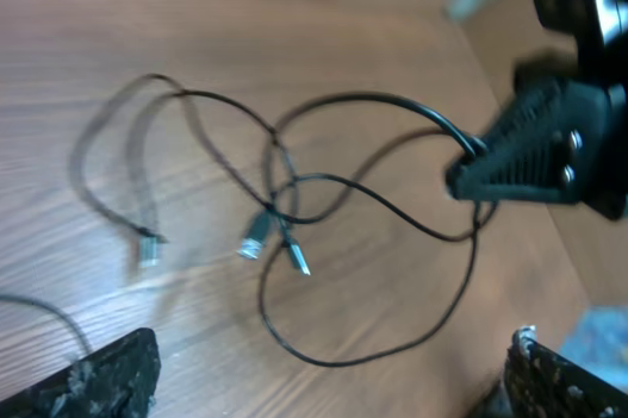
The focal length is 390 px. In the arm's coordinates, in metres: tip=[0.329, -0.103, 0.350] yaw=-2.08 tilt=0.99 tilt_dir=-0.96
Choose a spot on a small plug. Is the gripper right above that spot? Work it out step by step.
Small plug: at (296, 263)
Spot straight below the gripper: (127, 367)
Gap right in the picture ~ 0.174 m
Gap up in the picture ~ 0.131 m
Picture right, in the arm's axes = (cos(yaw), sin(yaw)) = (cos(-2.08), sin(-2.08)) = (-0.487, -0.873)
Picture up, in the arm's axes = (-sin(yaw), cos(yaw)) = (0.873, -0.487)
Move = gap right * picture right + gap up * picture up = 0.174 * (-0.487, -0.873) + 0.131 * (0.873, -0.487) = (0.030, -0.216) m
New position = tip + move = (0.329, -0.103) + (0.030, -0.216) = (0.359, -0.319) m
Distance to move = sqrt(0.030**2 + (-0.216)**2) = 0.218 m
Lined up (within 0.02 m)? 0.218 >= 0.02, so no
